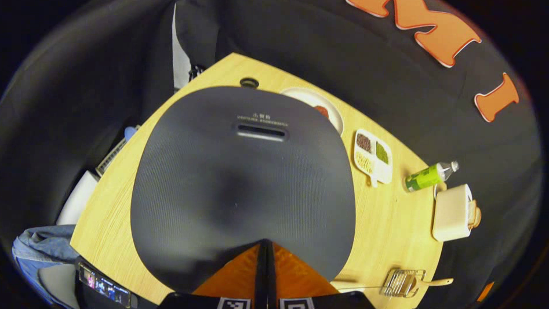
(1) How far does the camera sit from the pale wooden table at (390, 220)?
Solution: 41.1 centimeters
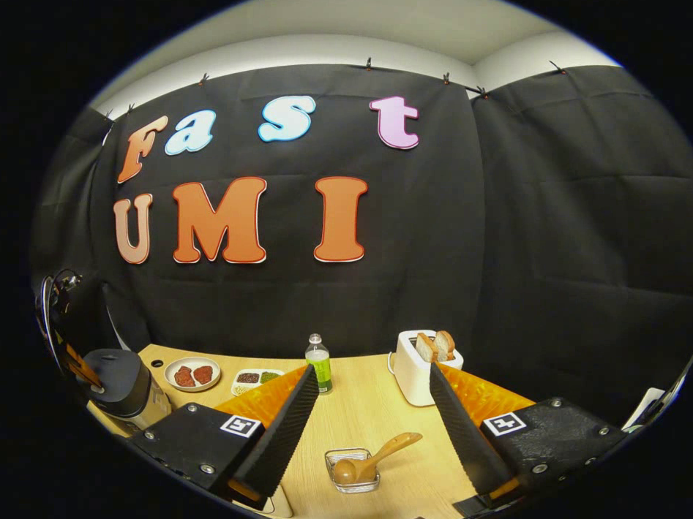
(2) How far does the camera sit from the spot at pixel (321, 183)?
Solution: 71.4 centimeters
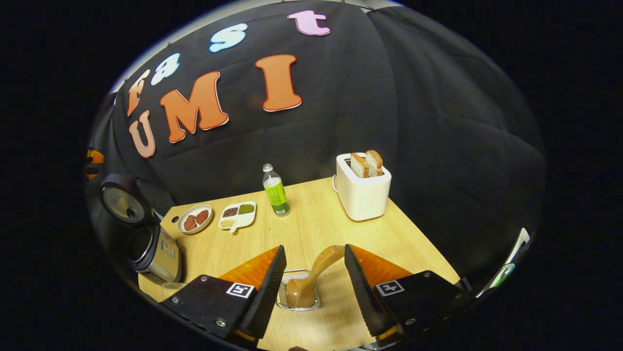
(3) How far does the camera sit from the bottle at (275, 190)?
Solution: 47.0 centimeters
